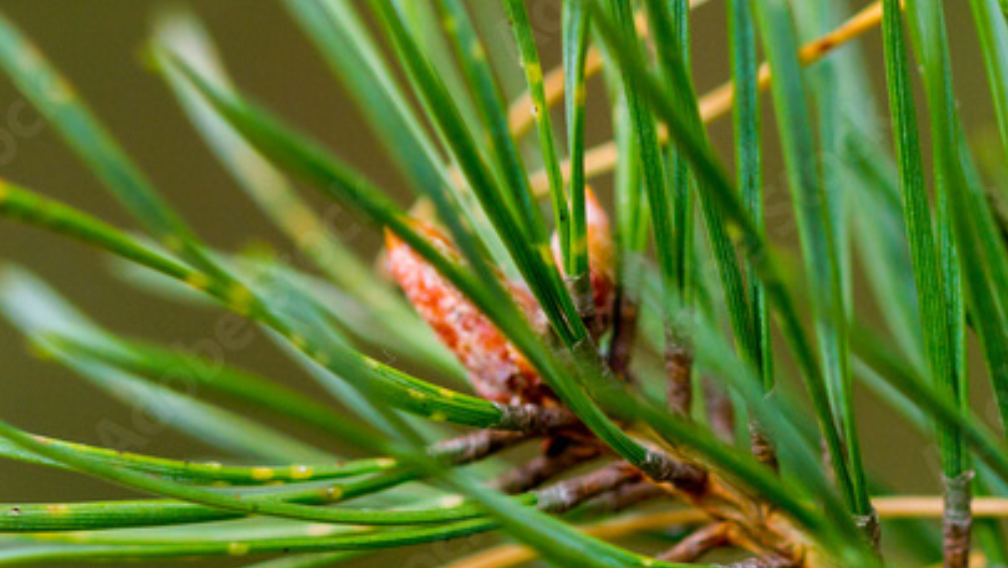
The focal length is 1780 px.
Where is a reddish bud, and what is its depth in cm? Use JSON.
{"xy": [464, 325], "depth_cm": 9.8}
